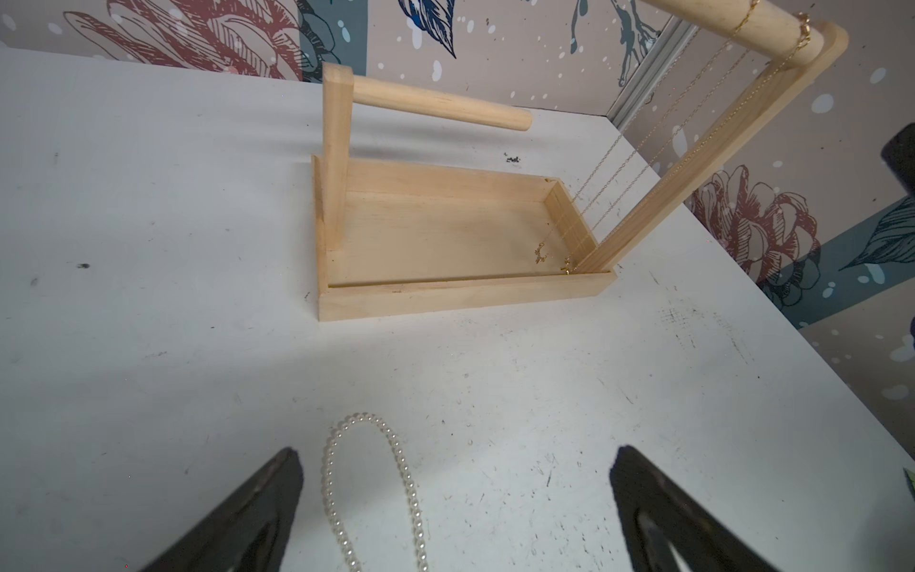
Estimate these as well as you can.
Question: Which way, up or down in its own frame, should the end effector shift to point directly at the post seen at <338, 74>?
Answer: The gripper should go up.

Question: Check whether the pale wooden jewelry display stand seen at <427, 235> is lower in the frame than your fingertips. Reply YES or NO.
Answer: NO.

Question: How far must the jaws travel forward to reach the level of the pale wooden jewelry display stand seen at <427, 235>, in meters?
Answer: Approximately 0.265 meters.

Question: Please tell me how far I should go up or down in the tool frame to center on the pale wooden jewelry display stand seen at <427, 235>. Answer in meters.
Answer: The gripper should go 0.028 meters down.

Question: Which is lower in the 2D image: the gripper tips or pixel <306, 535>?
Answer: In the 2D image, pixel <306, 535> appears lower than the gripper tips.

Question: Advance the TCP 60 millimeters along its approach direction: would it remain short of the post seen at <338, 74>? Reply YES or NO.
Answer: YES

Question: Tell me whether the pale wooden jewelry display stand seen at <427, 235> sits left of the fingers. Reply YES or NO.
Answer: YES

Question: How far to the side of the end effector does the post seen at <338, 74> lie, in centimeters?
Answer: Something like 6.7 centimeters to the left.

